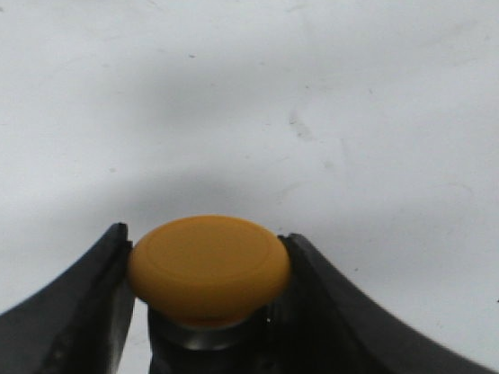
- How much jaw opening does the yellow cap require?
- roughly 3.8 centimeters
- Tell me the distance between the camera and the yellow cap.
- roughly 9.8 centimeters
